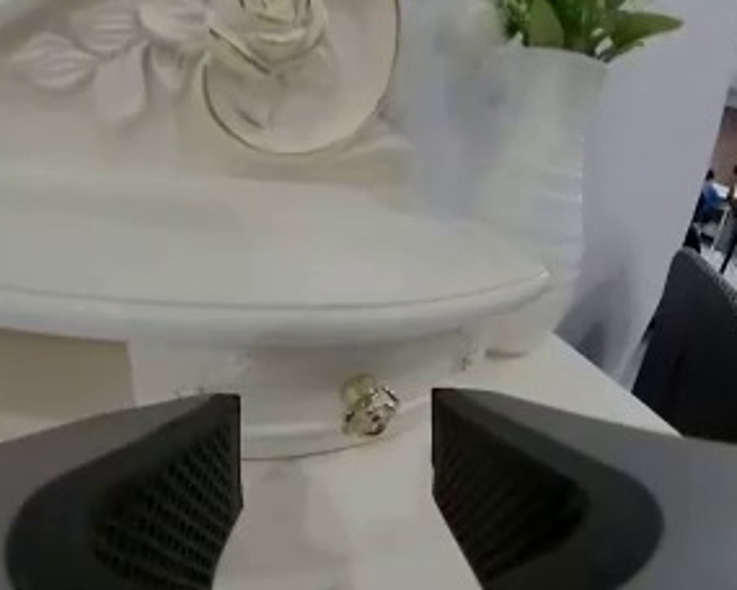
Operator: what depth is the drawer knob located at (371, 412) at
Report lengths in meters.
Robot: 0.157 metres
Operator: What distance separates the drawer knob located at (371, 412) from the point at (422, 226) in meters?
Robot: 0.107 metres
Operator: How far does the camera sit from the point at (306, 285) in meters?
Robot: 0.132 metres
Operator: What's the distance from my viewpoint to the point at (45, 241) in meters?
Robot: 0.115 metres
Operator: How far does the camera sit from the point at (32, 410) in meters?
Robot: 0.151 metres
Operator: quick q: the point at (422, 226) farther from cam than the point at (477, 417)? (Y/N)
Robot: Y
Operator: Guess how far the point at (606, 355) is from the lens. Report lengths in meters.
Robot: 0.686 metres
